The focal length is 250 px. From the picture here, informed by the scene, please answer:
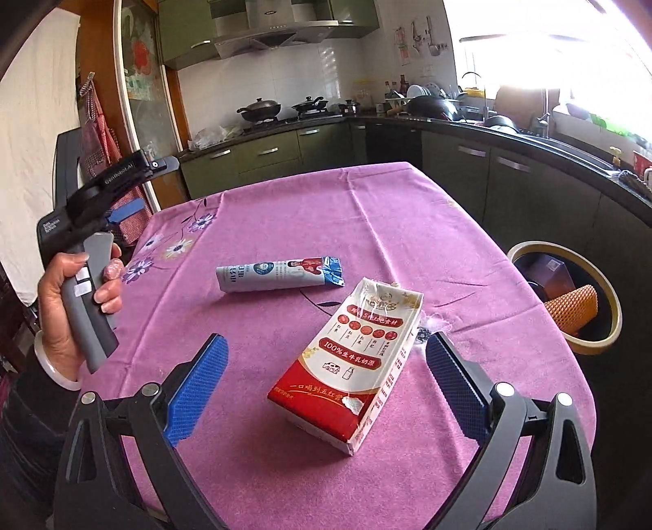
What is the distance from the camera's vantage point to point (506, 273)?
8.34 inches

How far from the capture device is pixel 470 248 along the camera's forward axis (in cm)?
25.4

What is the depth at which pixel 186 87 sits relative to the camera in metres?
1.530

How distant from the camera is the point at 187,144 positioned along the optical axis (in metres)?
1.694

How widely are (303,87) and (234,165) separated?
3.354 ft

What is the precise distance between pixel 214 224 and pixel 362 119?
140.4cm

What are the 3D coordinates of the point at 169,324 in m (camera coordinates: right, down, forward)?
(-0.162, 0.059, 0.226)

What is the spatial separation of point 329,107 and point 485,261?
209.1 centimetres

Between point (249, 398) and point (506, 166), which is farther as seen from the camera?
point (506, 166)

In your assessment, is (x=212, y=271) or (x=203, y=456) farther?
(x=212, y=271)

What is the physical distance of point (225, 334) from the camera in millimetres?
208

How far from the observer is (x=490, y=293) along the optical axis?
19.7 cm

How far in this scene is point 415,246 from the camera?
275 millimetres

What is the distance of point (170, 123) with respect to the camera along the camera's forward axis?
140.3 cm

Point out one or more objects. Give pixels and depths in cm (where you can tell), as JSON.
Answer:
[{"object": "orange mesh roll", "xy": [572, 308]}, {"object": "pink flowered tablecloth", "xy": [366, 228], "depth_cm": 32.2}]

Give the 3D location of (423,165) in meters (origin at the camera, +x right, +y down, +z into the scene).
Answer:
(0.461, -0.475, 1.019)

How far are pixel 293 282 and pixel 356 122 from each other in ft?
5.395

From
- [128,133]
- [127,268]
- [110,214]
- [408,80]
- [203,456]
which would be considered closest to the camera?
[203,456]
